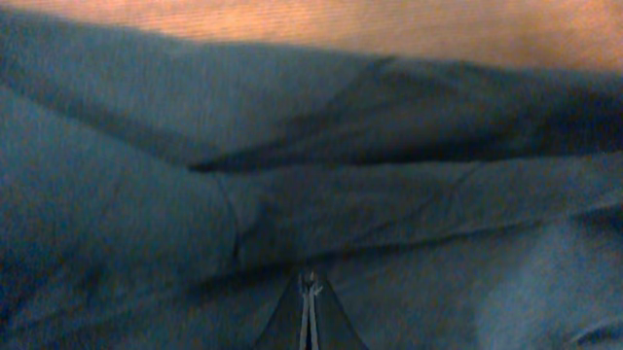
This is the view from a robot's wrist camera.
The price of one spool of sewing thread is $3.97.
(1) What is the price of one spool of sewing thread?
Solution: One spool of sewing thread costs $3.97.
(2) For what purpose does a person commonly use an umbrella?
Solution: A person commonly uses an umbrella to stay dry in the rain.
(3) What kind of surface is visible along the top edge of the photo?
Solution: It is an orange-brown surface that resembles wood.
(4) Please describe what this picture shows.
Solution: The picture shows a somewhat blurry close view of dark, folded fabric on an orange-brown surface, with a pointed gripper tip at the bottom edge.
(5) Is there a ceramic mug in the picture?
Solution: No, there is not.
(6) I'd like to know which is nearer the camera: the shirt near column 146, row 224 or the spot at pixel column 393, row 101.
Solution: The shirt near column 146, row 224
